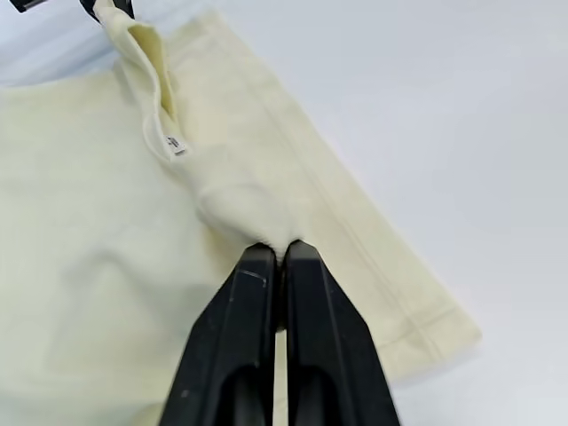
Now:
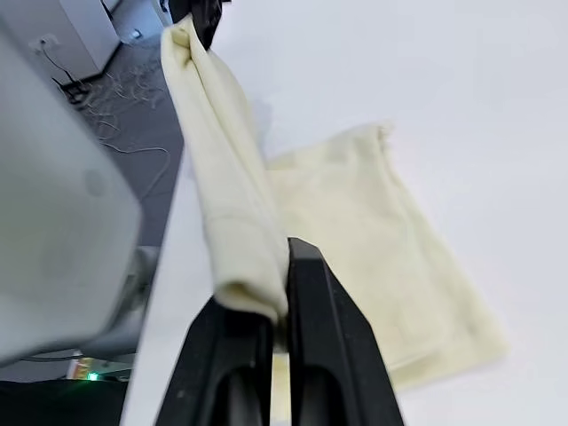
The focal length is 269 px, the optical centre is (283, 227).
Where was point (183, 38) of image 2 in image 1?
moved
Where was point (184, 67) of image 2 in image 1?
moved
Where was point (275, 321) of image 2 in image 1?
on the gripper
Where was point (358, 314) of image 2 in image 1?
on the gripper
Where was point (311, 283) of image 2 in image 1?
on the gripper
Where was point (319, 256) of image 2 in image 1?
on the gripper
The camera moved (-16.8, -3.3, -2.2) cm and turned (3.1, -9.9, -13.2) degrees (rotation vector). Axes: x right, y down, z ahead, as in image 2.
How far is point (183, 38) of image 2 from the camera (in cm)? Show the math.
Same point in image 1: it moved, so can't triangulate
Depth by eye ≈ 12.3 cm
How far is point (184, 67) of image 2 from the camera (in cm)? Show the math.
Same point in image 1: it moved, so can't triangulate
Depth by eye ≈ 11.3 cm
